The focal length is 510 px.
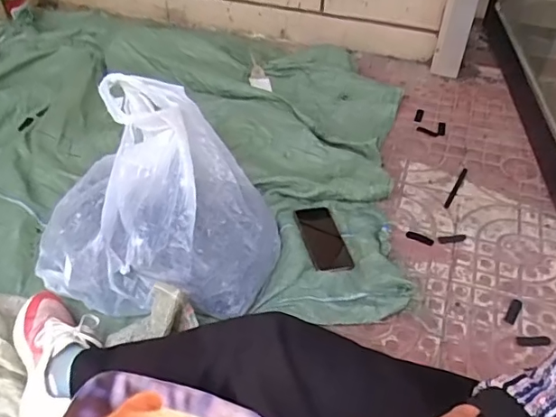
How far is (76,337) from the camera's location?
0.772 m

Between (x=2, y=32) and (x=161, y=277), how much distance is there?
1.078m

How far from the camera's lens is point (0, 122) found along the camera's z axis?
125.4 cm

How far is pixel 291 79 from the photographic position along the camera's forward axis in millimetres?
1354

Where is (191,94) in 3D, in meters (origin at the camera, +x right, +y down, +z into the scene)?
(-0.216, -0.286, 1.292)

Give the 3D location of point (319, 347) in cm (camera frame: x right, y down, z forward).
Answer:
(4.4, 14.4, 53.4)

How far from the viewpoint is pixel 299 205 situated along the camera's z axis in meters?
1.067

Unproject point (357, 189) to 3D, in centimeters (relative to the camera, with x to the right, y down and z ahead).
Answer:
(17.1, -4.0, 110.4)

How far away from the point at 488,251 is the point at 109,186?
75.1 centimetres

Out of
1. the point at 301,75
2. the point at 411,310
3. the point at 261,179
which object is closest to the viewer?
the point at 411,310

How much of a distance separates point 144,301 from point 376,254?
0.433 meters

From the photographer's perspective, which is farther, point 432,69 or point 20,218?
point 432,69

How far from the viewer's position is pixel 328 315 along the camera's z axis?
0.909 m

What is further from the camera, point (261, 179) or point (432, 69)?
point (432, 69)

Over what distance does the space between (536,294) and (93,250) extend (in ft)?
2.643

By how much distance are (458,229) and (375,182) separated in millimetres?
201

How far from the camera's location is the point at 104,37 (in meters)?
1.491

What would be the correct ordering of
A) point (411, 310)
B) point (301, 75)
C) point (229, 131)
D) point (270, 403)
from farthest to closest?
1. point (301, 75)
2. point (229, 131)
3. point (411, 310)
4. point (270, 403)

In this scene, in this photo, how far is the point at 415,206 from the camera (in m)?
1.136

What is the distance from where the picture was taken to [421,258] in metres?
1.020

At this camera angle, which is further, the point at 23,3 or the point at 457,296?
the point at 23,3

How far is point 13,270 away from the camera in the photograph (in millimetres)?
958

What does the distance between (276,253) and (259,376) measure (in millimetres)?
459
